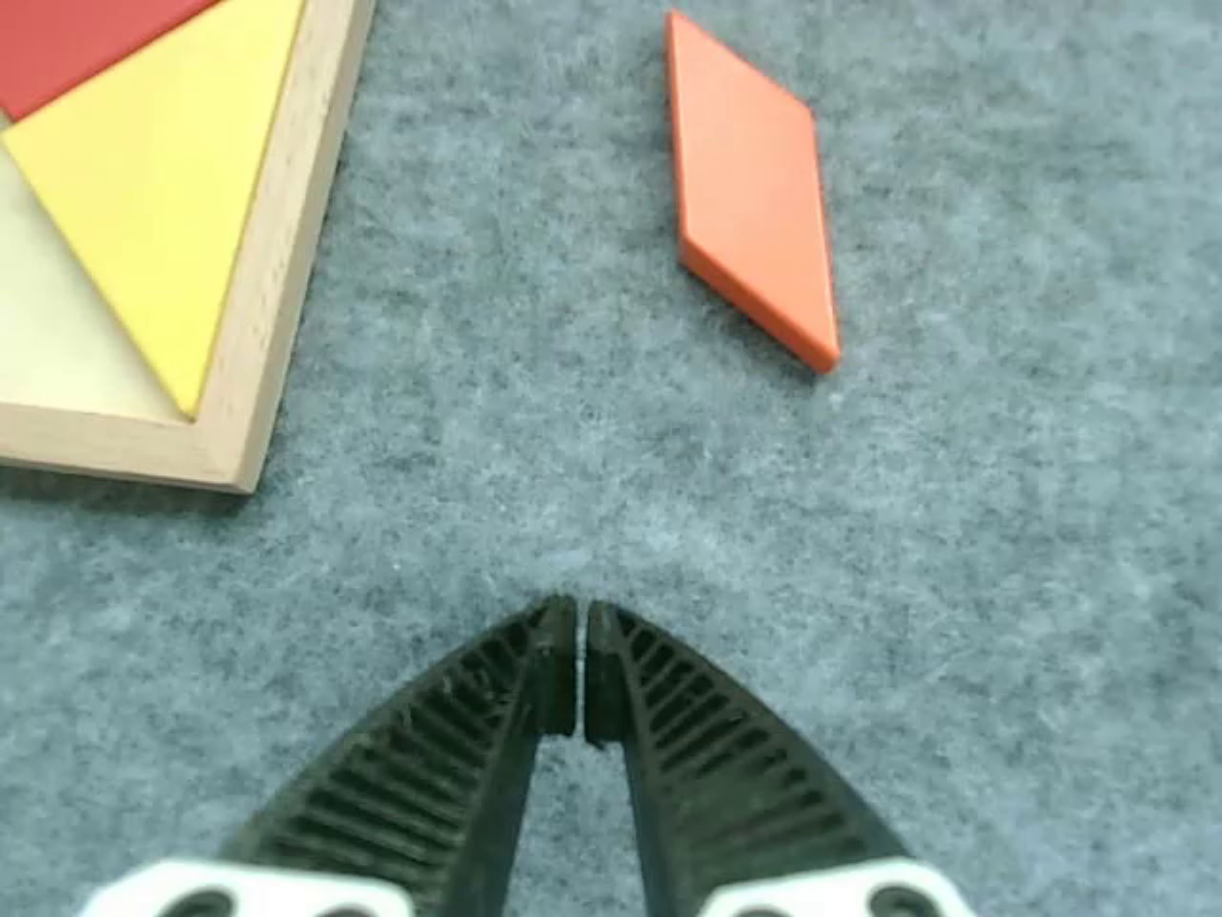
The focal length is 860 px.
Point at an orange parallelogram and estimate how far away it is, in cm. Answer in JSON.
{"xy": [755, 186], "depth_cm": 15.4}
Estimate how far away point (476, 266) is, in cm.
16.1
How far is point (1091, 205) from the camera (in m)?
0.161
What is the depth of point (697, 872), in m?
0.079
